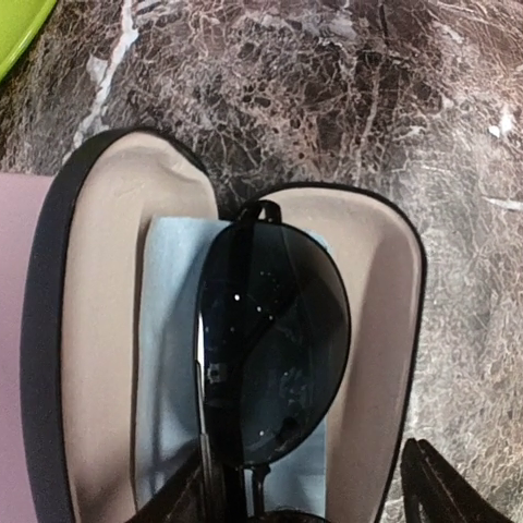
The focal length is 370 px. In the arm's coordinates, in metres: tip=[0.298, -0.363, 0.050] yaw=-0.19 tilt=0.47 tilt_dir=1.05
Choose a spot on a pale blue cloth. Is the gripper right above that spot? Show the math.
Pale blue cloth: at (168, 359)
Going straight down, the gripper lands at: (313, 459)
Offset right in the picture ≈ -0.037 m
Offset up in the picture ≈ 0.032 m
Picture right, in the arm's axes = (cos(yaw), sin(yaw)) = (cos(-0.19), sin(-0.19)) = (0.982, -0.189)
Picture up, in the arm's axes = (-sin(yaw), cos(yaw)) = (0.189, 0.982)
Move = offset right × picture right + offset up × picture up = -0.037 × (0.982, -0.189) + 0.032 × (0.189, 0.982) = (-0.030, 0.038) m
Goal = tip + move = (0.298, -0.363) + (-0.030, 0.038) = (0.268, -0.325) m
Distance to move = √((-0.030)² + 0.038²) = 0.048 m
Lined up (within 0.02 m)? 0.048 ≥ 0.02, so no
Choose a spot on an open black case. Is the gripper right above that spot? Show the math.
Open black case: at (398, 328)
Going straight down, the gripper lands at: (313, 459)
Offset right in the picture ≈ 0.029 m
Offset up in the picture ≈ 0.034 m
Picture right, in the arm's axes = (cos(yaw), sin(yaw)) = (cos(-0.19), sin(-0.19)) = (0.982, -0.189)
Picture up, in the arm's axes = (-sin(yaw), cos(yaw)) = (0.189, 0.982)
Move = offset right × picture right + offset up × picture up = 0.029 × (0.982, -0.189) + 0.034 × (0.189, 0.982) = (0.035, 0.028) m
Goal = tip + move = (0.298, -0.363) + (0.035, 0.028) = (0.333, -0.335) m
Distance to move = √(0.035² + 0.028²) = 0.045 m
Lined up (within 0.02 m)? 0.045 ≥ 0.02, so no
